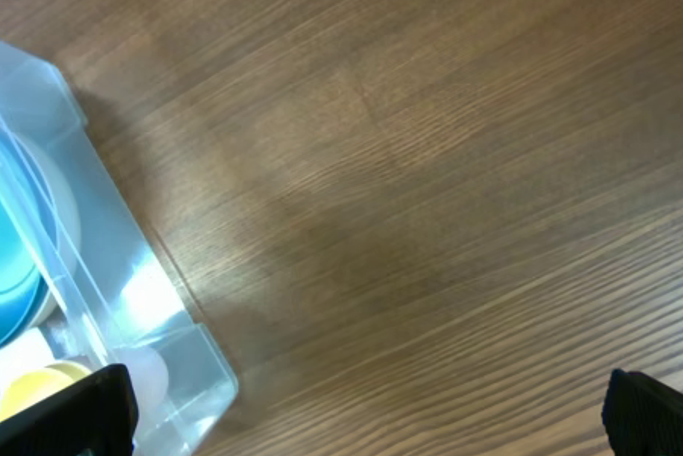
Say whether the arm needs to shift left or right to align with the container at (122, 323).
left
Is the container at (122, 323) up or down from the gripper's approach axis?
down
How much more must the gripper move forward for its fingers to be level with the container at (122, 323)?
20.4 centimetres
